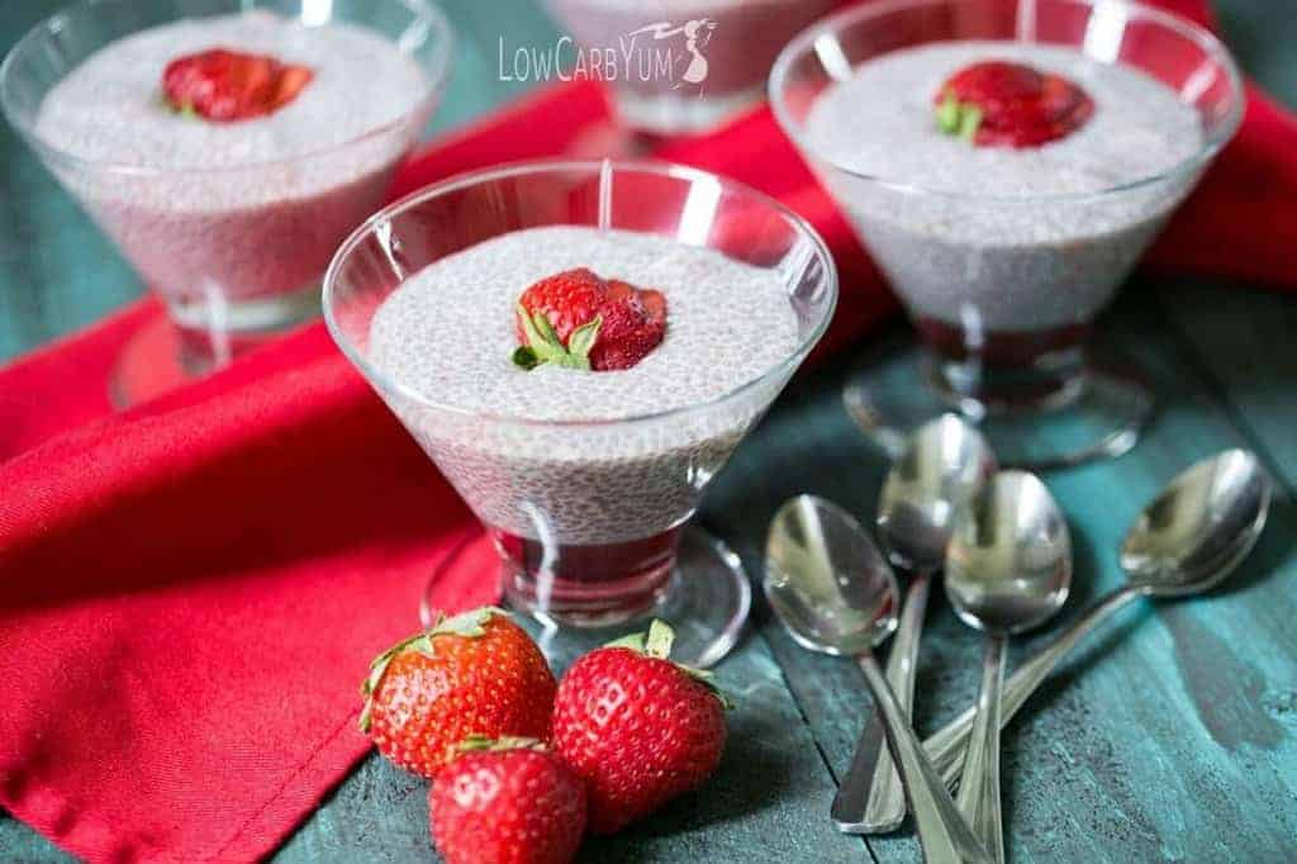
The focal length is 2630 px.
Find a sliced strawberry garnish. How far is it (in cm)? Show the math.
Position in the image: (1011, 105)
Endpoints: (935, 103), (1093, 108)
Span in pixels = sqrt((1093 - 935)**2 + (108 - 103)**2) = 158 px
Actual span ~ 3.7 cm
Depth = focal length * actual span / span in pixels = 2630 * 3.7 / 158 = 61.6 cm
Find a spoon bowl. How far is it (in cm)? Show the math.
Position in the image: (827, 579)
Endpoints: (788, 502), (866, 650)
Span in pixels = sqrt((866 - 788)**2 + (650 - 502)**2) = 167 px
Actual span ~ 3.6 cm
Depth = focal length * actual span / span in pixels = 2630 * 3.6 / 167 = 56.7 cm
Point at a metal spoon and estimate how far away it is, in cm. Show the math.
Position in the image: (920, 554)
Endpoints: (861, 830), (948, 414)
Span in pixels = sqrt((948 - 861)**2 + (830 - 414)**2) = 425 px
Actual span ~ 9.4 cm
Depth = focal length * actual span / span in pixels = 2630 * 9.4 / 425 = 58.2 cm
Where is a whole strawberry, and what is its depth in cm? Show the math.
Position in the image: (637, 727)
Endpoints: (622, 826), (655, 622)
Span in pixels = sqrt((655 - 622)**2 + (826 - 622)**2) = 207 px
Actual span ~ 3.9 cm
Depth = focal length * actual span / span in pixels = 2630 * 3.9 / 207 = 49.6 cm
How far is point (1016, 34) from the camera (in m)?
0.672
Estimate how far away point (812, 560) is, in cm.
56.6
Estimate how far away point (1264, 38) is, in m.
0.761
